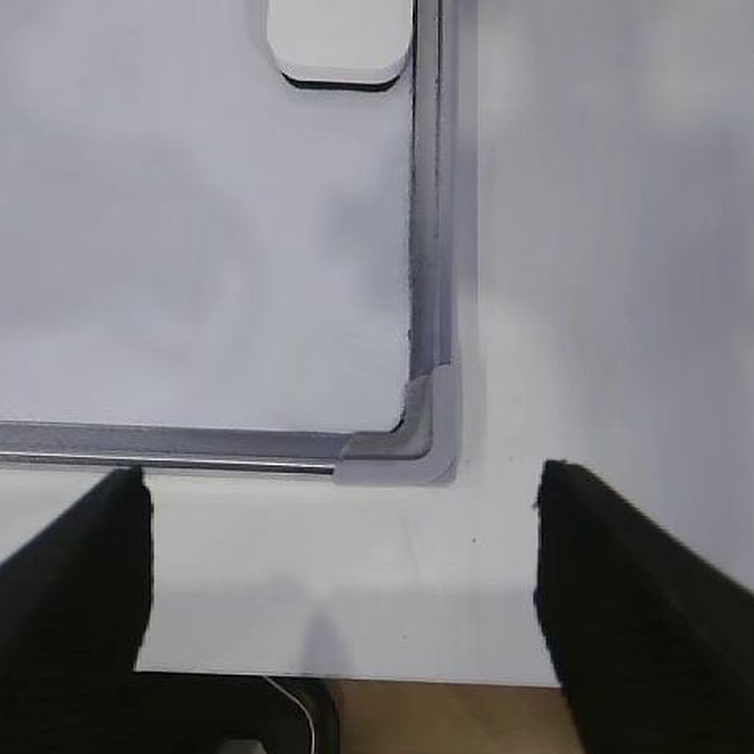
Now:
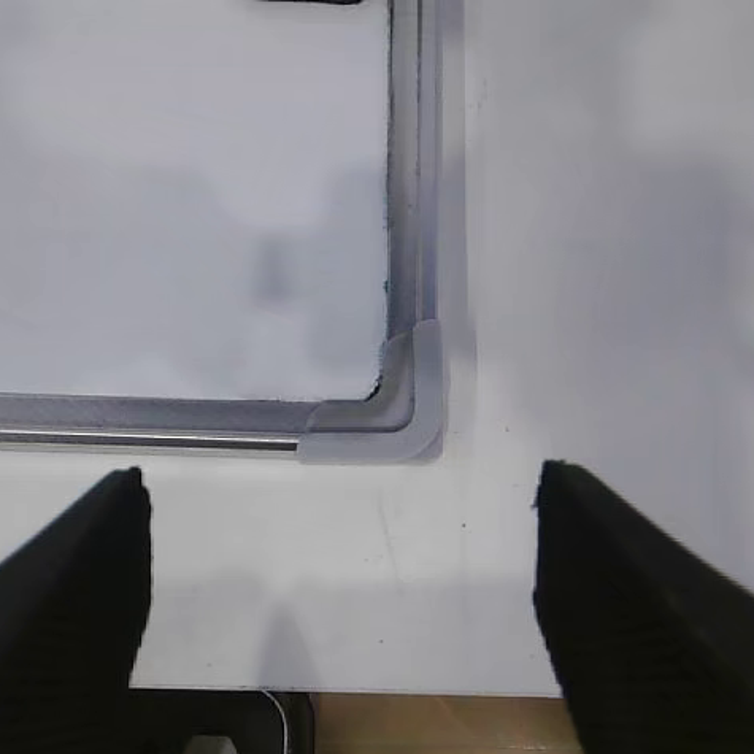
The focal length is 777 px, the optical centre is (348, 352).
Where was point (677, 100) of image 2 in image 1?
[662, 172]
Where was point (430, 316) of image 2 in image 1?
[446, 362]
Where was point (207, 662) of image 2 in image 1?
[257, 653]
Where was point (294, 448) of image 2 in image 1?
[331, 472]
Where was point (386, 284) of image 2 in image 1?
[409, 333]
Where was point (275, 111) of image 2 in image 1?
[314, 185]
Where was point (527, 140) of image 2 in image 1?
[531, 207]
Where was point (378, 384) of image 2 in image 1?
[402, 419]
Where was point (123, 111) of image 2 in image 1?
[186, 186]
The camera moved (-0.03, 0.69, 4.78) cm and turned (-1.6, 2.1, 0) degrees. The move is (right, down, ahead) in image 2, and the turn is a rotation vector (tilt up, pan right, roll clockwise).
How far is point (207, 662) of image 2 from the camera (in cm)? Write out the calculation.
In image 1: (257, 653)
Lens distortion: small
Without the rotation = (257, 653) rotated by (1.6, -2.1, 0) degrees = (229, 630)
Shift in y = 630 - 662 = -32 px
Pixels from centre = 630 - 352 = 278 px
Depth = (focal length * move down - pixels from centre * move ahead) / shift = (777 * 0.69 - 278 * 4.78) / (-32) = (536.13 - 1328.84) / (-32) = -792.71 / (-32) = 24.8 cm
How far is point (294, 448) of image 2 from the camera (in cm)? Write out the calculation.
In image 1: (331, 472)
Lens distortion: small
Without the rotation = (331, 472) rotated by (1.6, -2.1, 0) degrees = (303, 450)
Shift in x = 303 - 294 = 9 px, too small to triangulate
Depth by eye ≈ 25.3 cm
